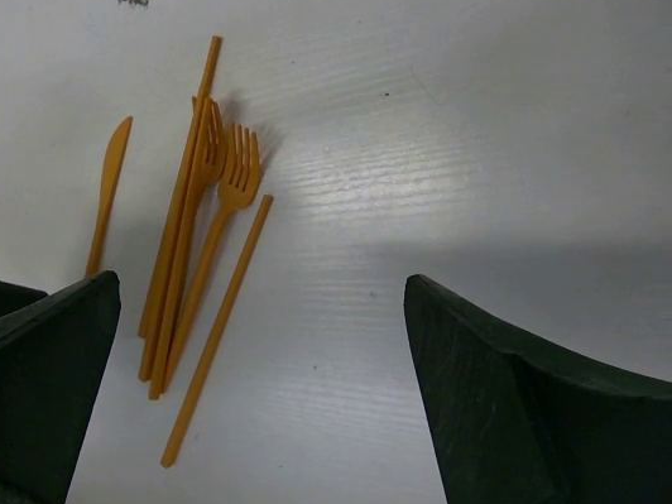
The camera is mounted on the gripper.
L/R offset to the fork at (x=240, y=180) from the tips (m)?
Left: 0.016 m.
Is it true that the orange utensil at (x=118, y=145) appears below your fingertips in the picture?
No.
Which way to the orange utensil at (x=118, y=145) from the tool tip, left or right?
Left.
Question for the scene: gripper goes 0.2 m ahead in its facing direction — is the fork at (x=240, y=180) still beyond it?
No.
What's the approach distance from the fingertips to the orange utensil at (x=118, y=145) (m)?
Approx. 0.159 m.
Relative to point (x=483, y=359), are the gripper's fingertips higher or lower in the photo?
Higher.
